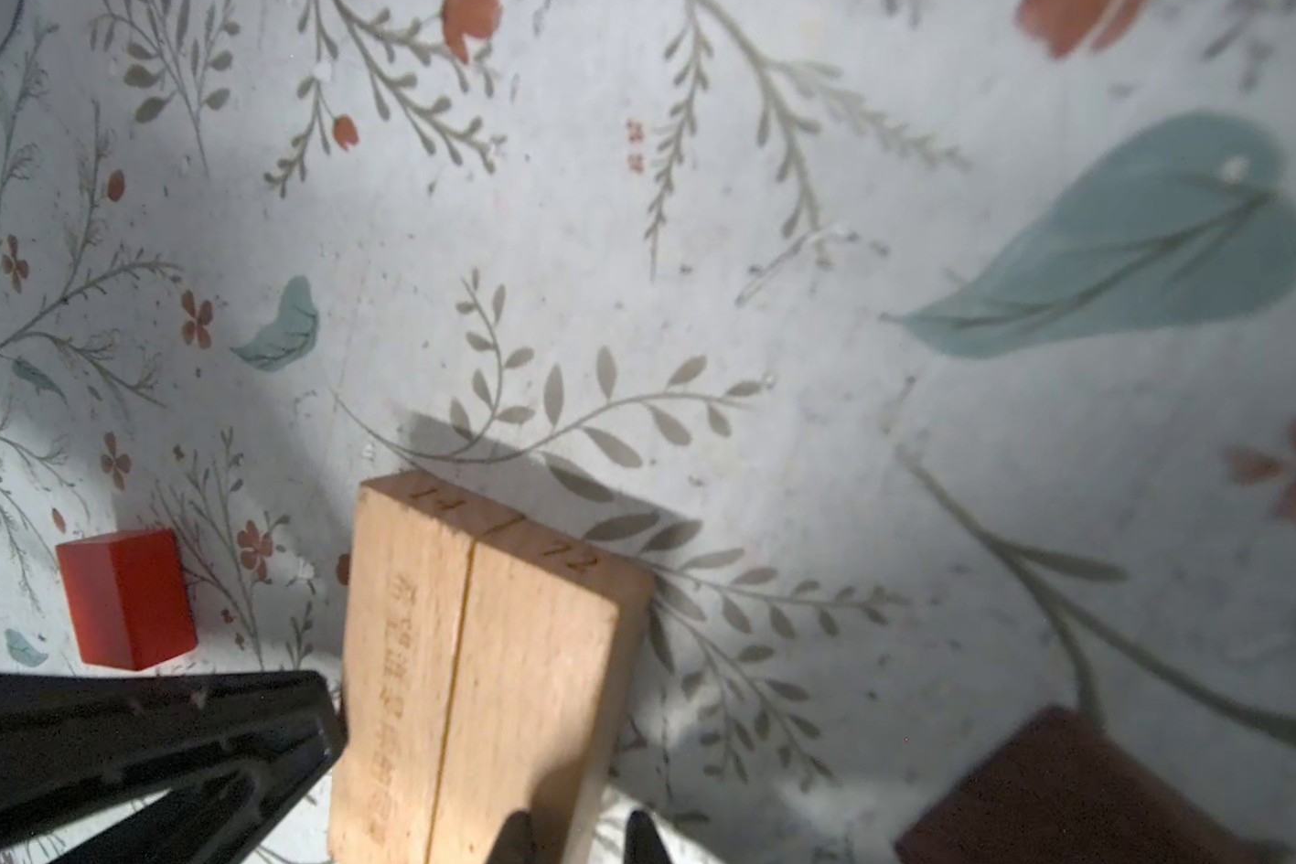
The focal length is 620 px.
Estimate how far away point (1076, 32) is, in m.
0.062
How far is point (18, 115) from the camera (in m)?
0.158
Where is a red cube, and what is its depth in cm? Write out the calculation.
Position in the image: (119, 570)
Edge pixels: (70, 613), (185, 588)
Span in pixels = sqrt((185 - 70)**2 + (613 - 588)**2) = 118 px
Actual span ~ 2.9 cm
Depth = focal length * actual span / span in pixels = 620 * 2.9 / 118 = 15.2 cm
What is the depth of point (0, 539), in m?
0.209
